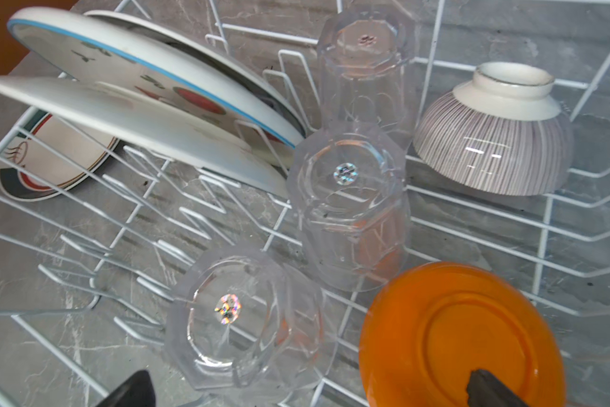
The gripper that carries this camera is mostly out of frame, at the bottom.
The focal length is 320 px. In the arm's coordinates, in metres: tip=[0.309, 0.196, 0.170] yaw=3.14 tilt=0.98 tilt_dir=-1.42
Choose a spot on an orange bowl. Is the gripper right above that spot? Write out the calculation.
Orange bowl: pixel (446, 347)
Spot straight below the gripper: (352, 386)
Gap right in the image ≈ 0.055 m
Gap up in the image ≈ 0.016 m
Image right, in the arm's axes = (cos(yaw), sin(yaw)) = (cos(3.14), sin(3.14)) = (-1.000, 0.002)
Image up, in the arm's axes = (-sin(yaw), cos(yaw)) = (-0.002, -1.000)
Move = gap right × image right + gap up × image up = 0.055 × (-1.000, 0.002) + 0.016 × (-0.002, -1.000) = (-0.055, -0.016) m
Target = tip + move = (0.309, 0.196) + (-0.055, -0.016) = (0.254, 0.180) m
Distance to move = √((-0.055)² + (-0.016)²) = 0.057 m
Lined up (within 0.02 m)? 0.057 ≥ 0.02, so no
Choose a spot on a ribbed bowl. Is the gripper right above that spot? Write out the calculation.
Ribbed bowl: pixel (495, 137)
Spot straight below the gripper: (352, 386)
Gap right in the image ≈ 0.108 m
Gap up in the image ≈ 0.132 m
Image right, in the arm's axes = (cos(yaw), sin(yaw)) = (cos(3.14), sin(3.14)) = (-1.000, 0.002)
Image up, in the arm's axes = (-sin(yaw), cos(yaw)) = (-0.002, -1.000)
Move = gap right × image right + gap up × image up = 0.108 × (-1.000, 0.002) + 0.132 × (-0.002, -1.000) = (-0.108, -0.132) m
Target = tip + move = (0.309, 0.196) + (-0.108, -0.132) = (0.201, 0.064) m
Distance to move = √((-0.108)² + (-0.132)²) = 0.171 m
Lined up (within 0.02 m)? 0.171 ≥ 0.02, so no
